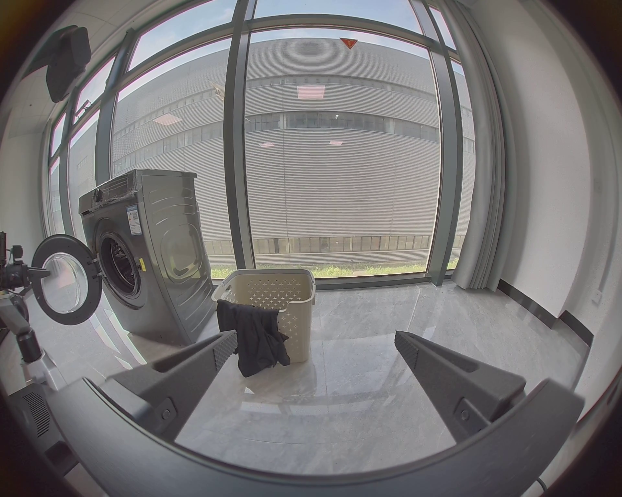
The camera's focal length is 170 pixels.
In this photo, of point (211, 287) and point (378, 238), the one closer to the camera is point (211, 287).
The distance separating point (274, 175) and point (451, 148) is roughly 126.7 centimetres.
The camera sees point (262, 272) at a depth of 76.7 centimetres.
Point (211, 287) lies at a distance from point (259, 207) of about 60.2 centimetres.
